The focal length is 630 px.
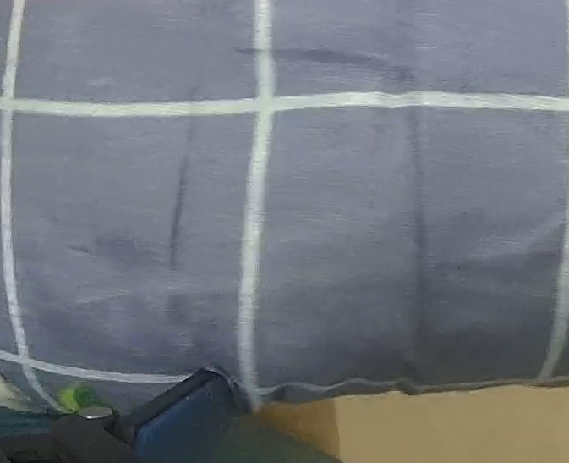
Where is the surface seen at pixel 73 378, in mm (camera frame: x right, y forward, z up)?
(-57, 157, -38)

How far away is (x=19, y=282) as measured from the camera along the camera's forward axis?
154 mm

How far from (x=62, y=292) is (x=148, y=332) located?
0.081ft

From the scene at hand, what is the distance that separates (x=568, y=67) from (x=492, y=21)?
2.0cm

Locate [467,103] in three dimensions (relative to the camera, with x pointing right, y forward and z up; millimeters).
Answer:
(39, 129, 28)

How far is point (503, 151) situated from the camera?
129mm

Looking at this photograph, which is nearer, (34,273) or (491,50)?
(491,50)

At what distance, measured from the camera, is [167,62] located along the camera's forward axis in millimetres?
144

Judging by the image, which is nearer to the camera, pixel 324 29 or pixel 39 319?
pixel 324 29

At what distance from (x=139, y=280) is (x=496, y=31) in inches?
3.93

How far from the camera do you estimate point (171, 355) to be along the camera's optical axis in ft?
0.492

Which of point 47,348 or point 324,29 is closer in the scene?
point 324,29

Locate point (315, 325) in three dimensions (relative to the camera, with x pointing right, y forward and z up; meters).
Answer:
(0.007, 0.142, -0.021)

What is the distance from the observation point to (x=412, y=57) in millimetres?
130

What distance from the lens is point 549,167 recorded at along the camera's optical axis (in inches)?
5.05

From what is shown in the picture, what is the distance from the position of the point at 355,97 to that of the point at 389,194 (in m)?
0.022

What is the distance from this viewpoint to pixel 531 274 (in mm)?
133

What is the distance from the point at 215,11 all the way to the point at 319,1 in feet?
0.085

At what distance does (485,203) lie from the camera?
0.131 meters

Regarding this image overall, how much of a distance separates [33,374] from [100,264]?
1.56 inches

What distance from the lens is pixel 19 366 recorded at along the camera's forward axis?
6.29 inches
